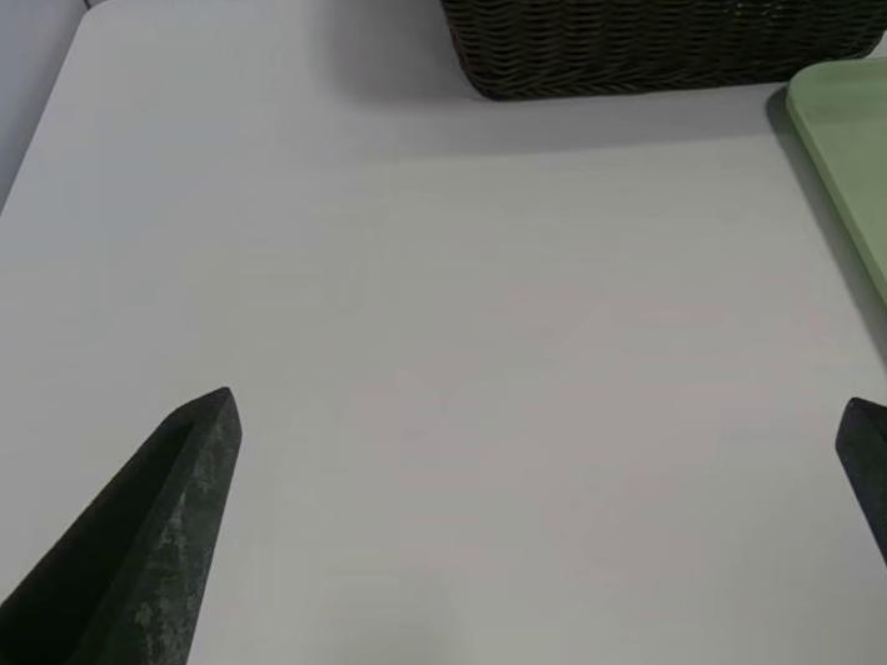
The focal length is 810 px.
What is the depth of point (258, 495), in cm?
31.7
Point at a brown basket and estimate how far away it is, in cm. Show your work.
Pixel: (548, 43)
Endpoints: (454, 44), (876, 44)
Apparent span = 876 - 454 = 422 px
Actual span ~ 23.5 cm
Depth = focal length * actual span / apparent span = 810 * 23.5 / 422 = 45.1 cm
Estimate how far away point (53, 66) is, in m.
0.513
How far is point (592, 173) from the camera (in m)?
0.421
